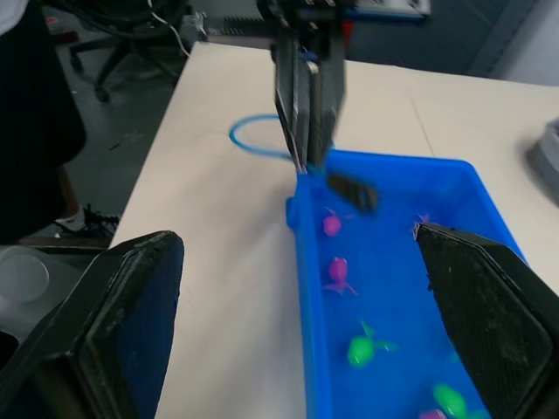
Farther one, the point at x=261, y=250 or the point at x=307, y=85? Answer: point at x=261, y=250
Could you work out the distance between the point at x=269, y=283 and the point at x=261, y=250 (millimeters)? No need to be exact. Leave out the unit. Answer: 37
Need depth of the point at x=133, y=282 from the camera. (in millimeters) No need to be exact. Leave out the unit. Answer: 65
Check if the point at x=44, y=305 is closer to camera than the point at x=431, y=272. Answer: No.
Let me know the depth of the point at x=260, y=28. (in millimeters) No need to be exact. Leave out the unit. Answer: 183
Based on this photo, what's the distance between the point at x=260, y=28 and the point at x=307, y=85 (millimeters)? No need to be exact. Leave out the unit. Answer: 48
Range to the point at x=269, y=283 (millimeters)? No need to be exact. Leave out the unit. Answer: 321
Measure how far the point at x=431, y=272 and the point at x=133, y=282 are from each other. (in millimeters) No need to be exact. Leave out the unit. Answer: 74
